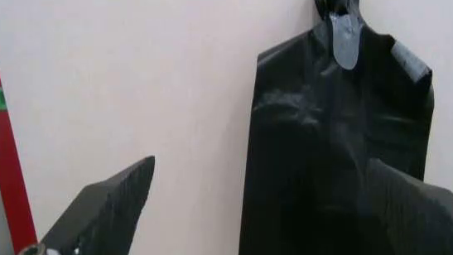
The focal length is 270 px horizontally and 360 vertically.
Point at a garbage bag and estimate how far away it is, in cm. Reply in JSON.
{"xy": [323, 118], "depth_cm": 45.8}
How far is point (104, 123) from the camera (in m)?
0.497
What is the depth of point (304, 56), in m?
0.439
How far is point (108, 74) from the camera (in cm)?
48.0
